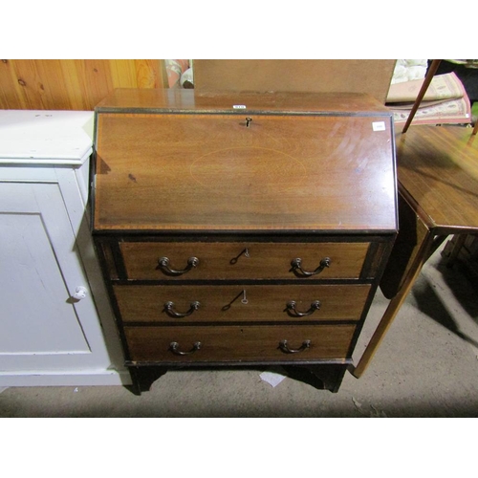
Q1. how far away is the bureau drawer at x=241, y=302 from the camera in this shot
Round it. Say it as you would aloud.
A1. One hundred six centimetres.

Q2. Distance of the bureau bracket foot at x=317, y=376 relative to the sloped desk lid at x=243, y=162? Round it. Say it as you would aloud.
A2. Seventy-six centimetres.

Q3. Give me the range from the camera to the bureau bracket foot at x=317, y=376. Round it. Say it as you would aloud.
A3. One hundred twenty-six centimetres.

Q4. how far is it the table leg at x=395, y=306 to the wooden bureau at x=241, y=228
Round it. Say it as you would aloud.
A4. Fifty-seven centimetres.

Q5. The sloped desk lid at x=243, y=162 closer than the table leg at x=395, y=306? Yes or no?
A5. Yes.

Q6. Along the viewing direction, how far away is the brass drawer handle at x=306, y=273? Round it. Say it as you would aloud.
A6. Ninety-eight centimetres.

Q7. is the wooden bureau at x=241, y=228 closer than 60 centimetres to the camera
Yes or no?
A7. No.

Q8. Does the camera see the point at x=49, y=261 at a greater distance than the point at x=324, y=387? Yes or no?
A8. No.

